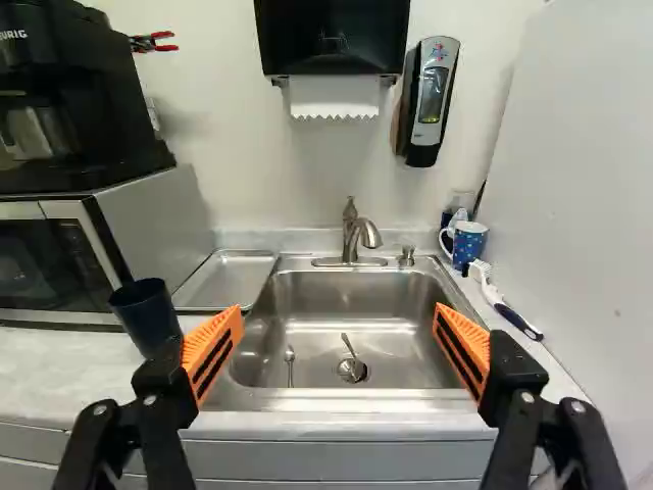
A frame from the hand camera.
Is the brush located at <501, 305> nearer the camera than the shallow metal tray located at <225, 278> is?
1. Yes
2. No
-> 1
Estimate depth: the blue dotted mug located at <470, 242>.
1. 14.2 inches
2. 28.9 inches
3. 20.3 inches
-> 2
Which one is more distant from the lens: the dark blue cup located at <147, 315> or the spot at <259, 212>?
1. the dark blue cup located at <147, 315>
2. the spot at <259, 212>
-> 2
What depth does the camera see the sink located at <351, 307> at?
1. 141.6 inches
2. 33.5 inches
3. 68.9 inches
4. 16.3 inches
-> 2
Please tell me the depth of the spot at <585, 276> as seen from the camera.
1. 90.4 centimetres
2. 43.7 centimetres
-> 2
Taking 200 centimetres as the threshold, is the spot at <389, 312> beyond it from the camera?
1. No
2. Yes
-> 1
